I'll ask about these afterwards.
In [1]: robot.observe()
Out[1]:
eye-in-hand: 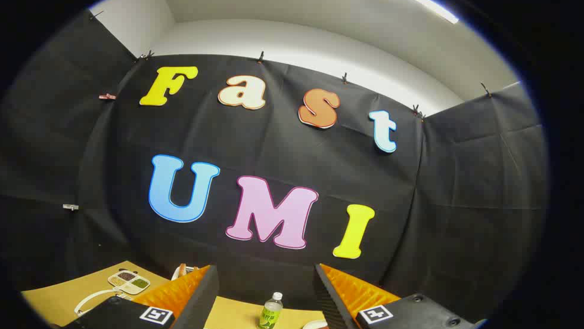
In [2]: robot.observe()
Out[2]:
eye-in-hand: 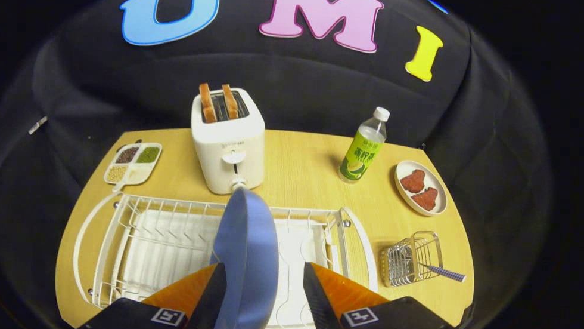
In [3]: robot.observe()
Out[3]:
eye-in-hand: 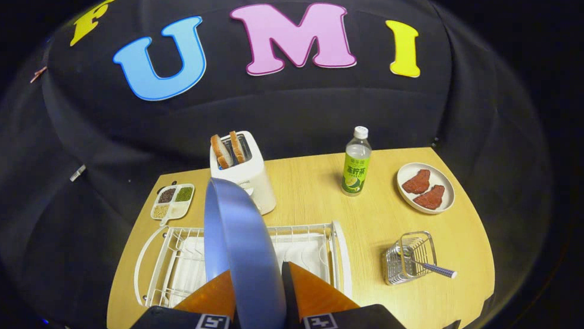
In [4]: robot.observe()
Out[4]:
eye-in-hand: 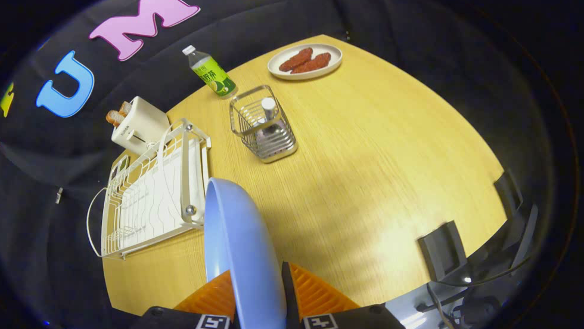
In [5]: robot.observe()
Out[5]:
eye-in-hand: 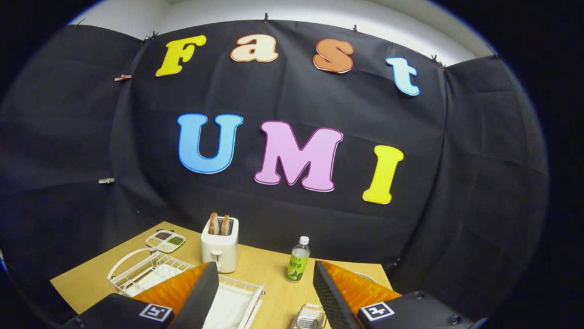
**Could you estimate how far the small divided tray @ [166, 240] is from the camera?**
65.8 cm.

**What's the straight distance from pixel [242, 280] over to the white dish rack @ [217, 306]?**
17.6 cm.

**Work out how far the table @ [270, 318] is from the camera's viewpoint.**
38.1 cm.

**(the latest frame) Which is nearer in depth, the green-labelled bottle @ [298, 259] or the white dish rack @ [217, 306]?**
The white dish rack.

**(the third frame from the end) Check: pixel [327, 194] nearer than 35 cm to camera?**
Nope.

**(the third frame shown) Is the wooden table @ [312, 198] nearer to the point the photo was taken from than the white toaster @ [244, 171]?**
Nope.

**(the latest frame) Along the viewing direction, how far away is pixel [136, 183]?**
85.4 cm.

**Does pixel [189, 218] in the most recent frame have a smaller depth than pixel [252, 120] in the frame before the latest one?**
Nope.

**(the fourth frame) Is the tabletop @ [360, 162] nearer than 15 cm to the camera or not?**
Nope.

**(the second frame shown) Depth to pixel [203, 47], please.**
39.5 cm.

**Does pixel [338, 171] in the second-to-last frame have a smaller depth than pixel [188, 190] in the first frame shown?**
Yep.

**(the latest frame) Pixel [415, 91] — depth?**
81.4 cm.

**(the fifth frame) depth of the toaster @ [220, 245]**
54.2 cm.

